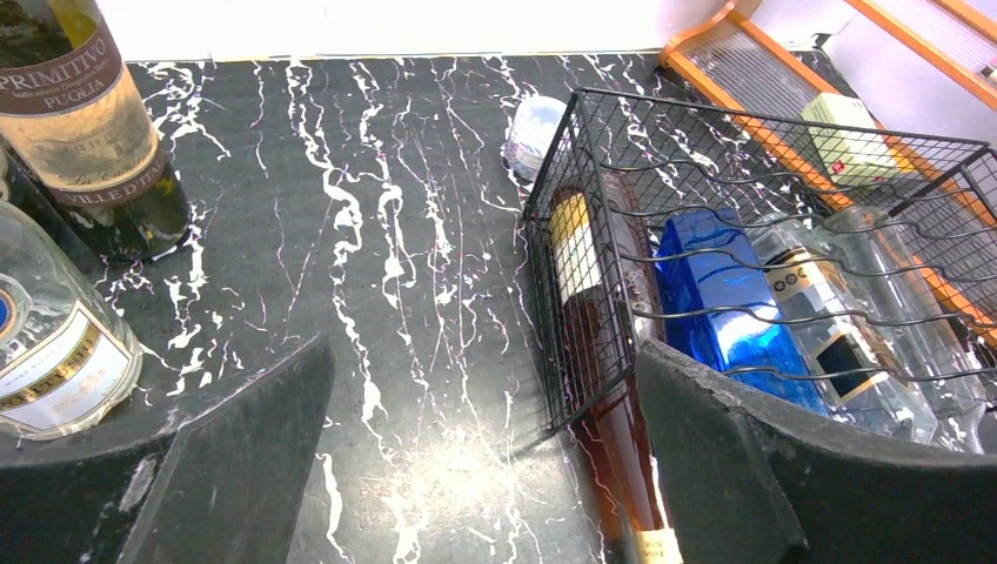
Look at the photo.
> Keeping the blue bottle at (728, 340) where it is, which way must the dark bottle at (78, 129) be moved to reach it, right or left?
right
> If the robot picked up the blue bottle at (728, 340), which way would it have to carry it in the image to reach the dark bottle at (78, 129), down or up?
up
